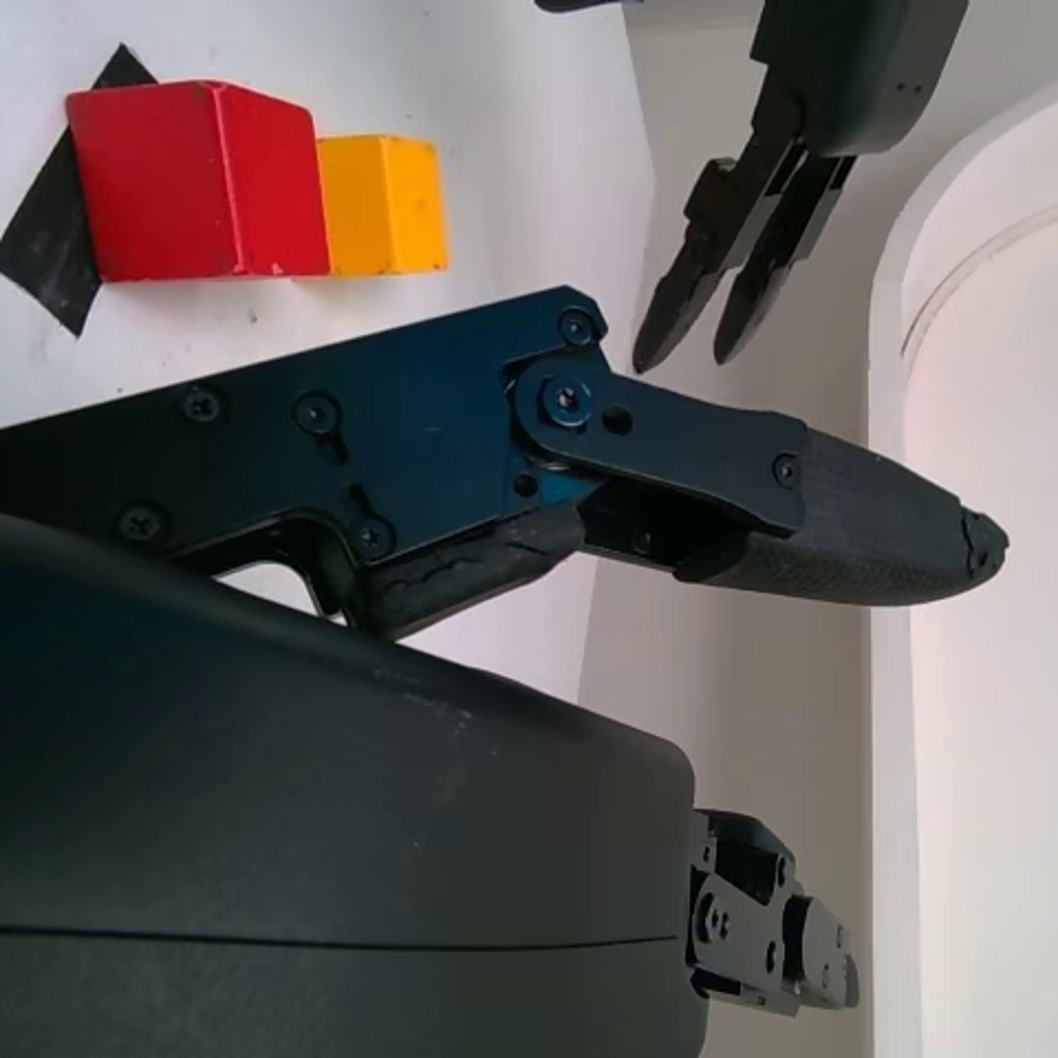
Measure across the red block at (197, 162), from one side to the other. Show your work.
Real span ≈ 4.9 cm
Edges: (195, 82), (201, 275)
Apparent span = √((201 − 195)² + (275 − 82)²) = 193 px
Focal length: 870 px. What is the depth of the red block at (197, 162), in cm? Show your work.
Depth = focal length × real span ÷ apparent span = 870 × 4.9 ÷ 193 = 22.1 cm
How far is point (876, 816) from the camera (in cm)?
52.6
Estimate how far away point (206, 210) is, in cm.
23.2
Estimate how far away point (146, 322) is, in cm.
26.3
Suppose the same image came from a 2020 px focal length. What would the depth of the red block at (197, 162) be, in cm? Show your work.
Depth = focal length × real span ÷ apparent span = 2020 × 4.9 ÷ 193 = 51.3 cm
